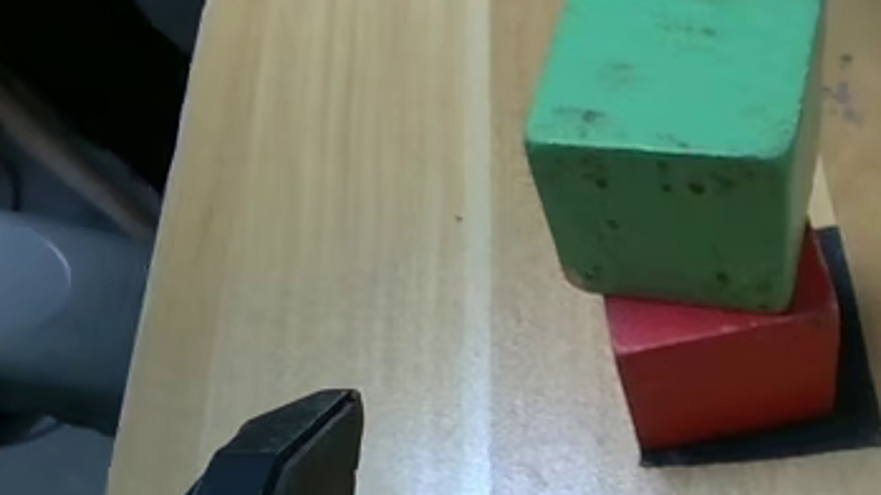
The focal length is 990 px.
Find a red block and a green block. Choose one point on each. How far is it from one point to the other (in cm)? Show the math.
Red block: pixel (708, 372), depth ≈ 17.3 cm
Green block: pixel (672, 122), depth ≈ 13.6 cm
Offset across the image ≈ 3.6 cm
Depth offset = 17.3 - 13.6 = 3.7 cm
Straight-line distance = √(offset across the image² + depth offset²) = √(3.6² + 3.7²) = 5.2 cm
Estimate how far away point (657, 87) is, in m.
0.140
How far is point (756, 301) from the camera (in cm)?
15.9
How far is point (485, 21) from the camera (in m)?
0.272
